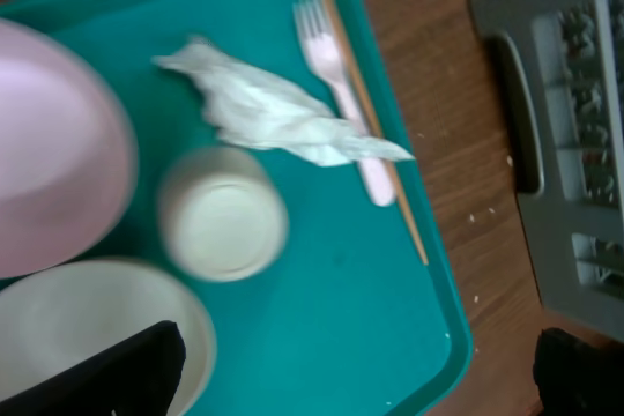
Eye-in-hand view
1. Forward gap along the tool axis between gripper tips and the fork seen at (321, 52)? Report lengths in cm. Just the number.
21.3
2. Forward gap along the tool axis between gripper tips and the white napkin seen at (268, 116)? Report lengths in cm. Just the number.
17.2
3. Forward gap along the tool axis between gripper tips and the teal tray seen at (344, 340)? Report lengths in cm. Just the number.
17.3
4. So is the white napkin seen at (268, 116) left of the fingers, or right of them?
left
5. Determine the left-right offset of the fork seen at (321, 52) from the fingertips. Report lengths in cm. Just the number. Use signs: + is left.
+2.7
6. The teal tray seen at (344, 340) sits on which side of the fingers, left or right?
left
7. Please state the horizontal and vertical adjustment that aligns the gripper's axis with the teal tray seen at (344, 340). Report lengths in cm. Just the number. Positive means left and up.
+1.3, -17.5
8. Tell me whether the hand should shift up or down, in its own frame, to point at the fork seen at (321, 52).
up
